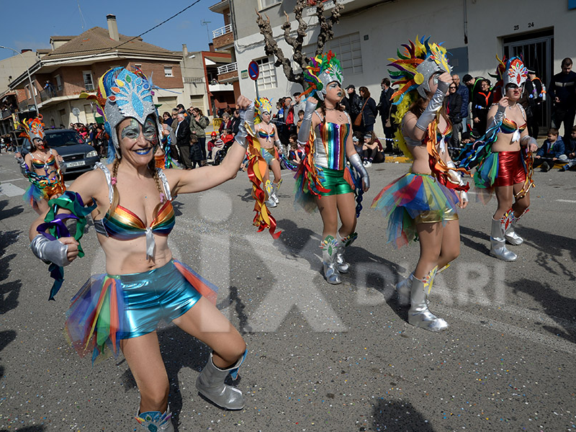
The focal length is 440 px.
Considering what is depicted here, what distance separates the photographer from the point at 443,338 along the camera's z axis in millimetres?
3447

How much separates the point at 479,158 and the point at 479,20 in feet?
34.7

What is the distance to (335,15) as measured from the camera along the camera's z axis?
1625cm

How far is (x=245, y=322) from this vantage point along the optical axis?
4042 mm

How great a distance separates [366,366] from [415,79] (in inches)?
87.3

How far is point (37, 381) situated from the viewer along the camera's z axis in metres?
3.49

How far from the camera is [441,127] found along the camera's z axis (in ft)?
11.8

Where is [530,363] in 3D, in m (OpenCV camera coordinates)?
(1.69, 1.02, 3.04)

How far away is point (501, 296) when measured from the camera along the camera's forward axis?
13.2ft

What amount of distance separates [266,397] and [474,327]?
1795 mm

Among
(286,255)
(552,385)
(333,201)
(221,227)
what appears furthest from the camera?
(221,227)

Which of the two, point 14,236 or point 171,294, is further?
point 14,236

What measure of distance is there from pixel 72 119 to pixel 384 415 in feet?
149

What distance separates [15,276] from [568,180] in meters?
9.44

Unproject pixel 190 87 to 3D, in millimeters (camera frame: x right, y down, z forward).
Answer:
(-10015, -13196, 44734)

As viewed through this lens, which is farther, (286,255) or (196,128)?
(196,128)

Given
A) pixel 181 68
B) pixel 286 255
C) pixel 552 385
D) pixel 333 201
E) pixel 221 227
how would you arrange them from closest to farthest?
pixel 552 385 → pixel 333 201 → pixel 286 255 → pixel 221 227 → pixel 181 68

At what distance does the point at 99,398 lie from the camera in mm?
3177

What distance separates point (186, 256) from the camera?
6115 millimetres

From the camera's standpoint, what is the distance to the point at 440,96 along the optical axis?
10.5 feet

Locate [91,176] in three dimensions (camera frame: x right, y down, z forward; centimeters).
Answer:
(-103, -21, 229)

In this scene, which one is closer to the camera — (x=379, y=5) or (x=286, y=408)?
(x=286, y=408)

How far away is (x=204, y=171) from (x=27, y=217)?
8.94 meters
